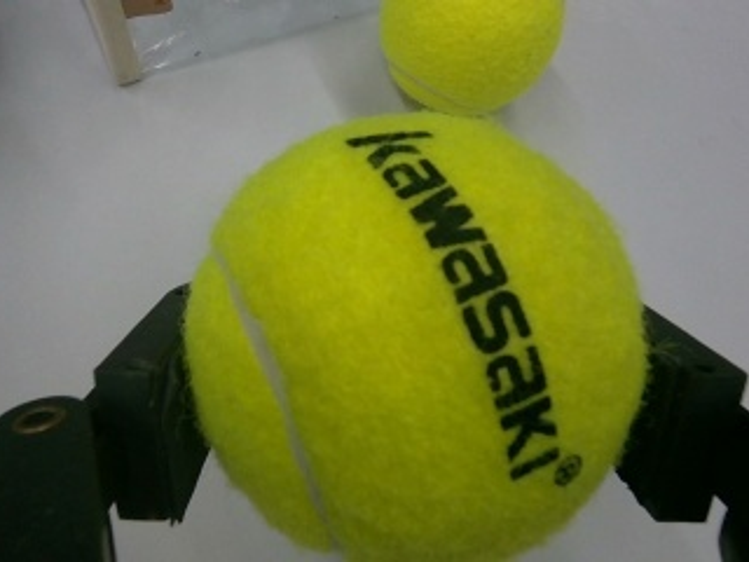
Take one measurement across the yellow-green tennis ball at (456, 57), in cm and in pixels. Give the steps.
Physical size: about 5.6 cm
Edges: (387, 57), (551, 57)
Size in pixels = 551 - 387 = 164 px
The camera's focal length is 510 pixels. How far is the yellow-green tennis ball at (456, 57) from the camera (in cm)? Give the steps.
Depth = focal length * physical size / size in pixels = 510 * 5.6 / 164 = 17.4 cm
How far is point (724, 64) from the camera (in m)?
0.23
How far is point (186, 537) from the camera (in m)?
0.16
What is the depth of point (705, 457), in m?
0.07
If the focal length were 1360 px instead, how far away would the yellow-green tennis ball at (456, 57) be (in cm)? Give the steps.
Depth = focal length * physical size / size in pixels = 1360 * 5.6 / 164 = 46.4 cm
